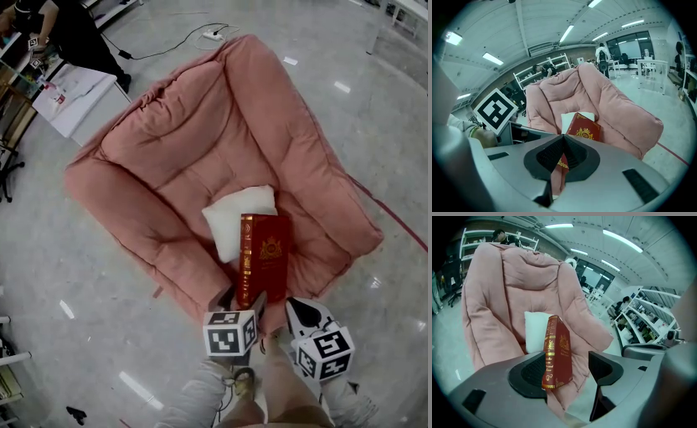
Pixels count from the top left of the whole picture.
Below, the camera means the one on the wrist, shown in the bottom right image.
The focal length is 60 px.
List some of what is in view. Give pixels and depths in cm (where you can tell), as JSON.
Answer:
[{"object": "white pillow", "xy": [534, 328], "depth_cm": 26.8}, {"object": "book", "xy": [558, 353]}]

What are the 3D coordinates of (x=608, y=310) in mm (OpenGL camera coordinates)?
(2694, 742, -3465)

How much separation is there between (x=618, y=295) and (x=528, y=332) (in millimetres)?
5940

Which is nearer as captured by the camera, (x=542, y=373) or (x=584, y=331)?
(x=542, y=373)

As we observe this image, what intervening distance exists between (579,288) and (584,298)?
0.281 feet

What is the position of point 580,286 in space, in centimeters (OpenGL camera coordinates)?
(11.4, 27.8, -44.1)

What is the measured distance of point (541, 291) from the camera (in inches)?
14.08

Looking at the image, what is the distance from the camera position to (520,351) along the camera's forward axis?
6.84 inches

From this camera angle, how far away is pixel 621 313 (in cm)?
206.6

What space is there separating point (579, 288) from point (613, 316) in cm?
342.7

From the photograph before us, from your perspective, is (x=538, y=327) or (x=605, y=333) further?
(x=605, y=333)

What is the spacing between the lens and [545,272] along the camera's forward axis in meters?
0.304

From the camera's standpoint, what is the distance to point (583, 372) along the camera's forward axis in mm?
300

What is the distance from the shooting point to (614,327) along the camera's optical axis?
2148mm

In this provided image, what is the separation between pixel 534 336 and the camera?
259 millimetres

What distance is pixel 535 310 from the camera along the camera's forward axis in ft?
1.117

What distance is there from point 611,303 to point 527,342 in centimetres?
232.0

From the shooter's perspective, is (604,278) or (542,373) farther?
(604,278)
